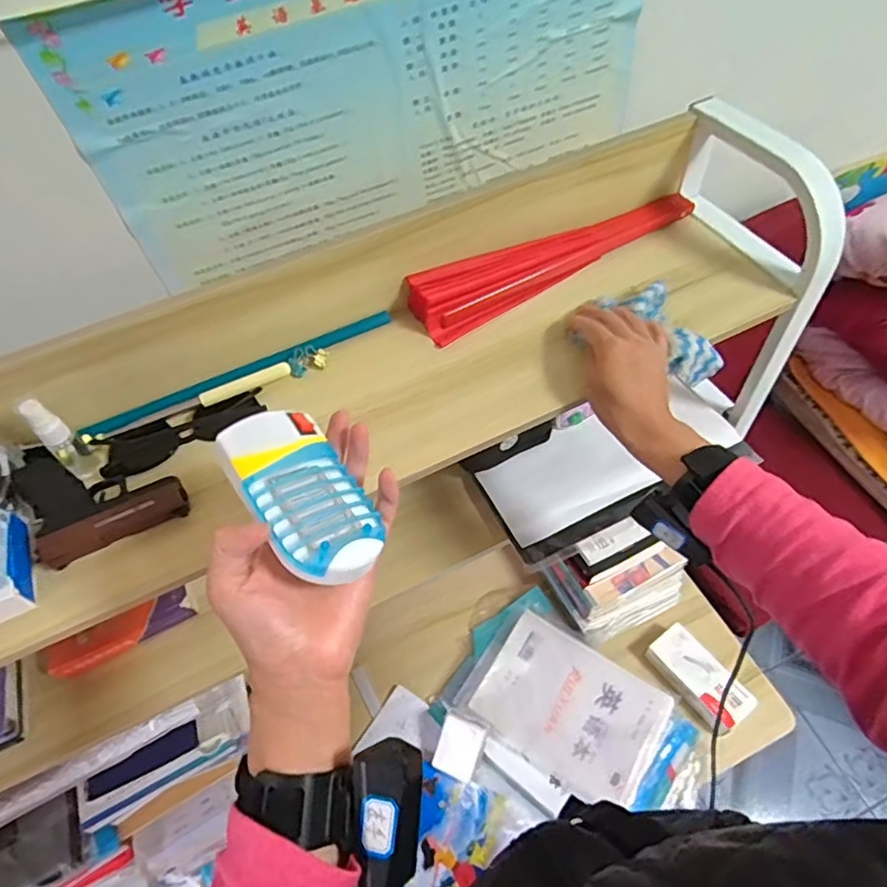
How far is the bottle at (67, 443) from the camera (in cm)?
47.9
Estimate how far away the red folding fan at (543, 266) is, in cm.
61.2
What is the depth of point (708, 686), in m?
0.911
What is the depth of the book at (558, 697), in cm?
91.9
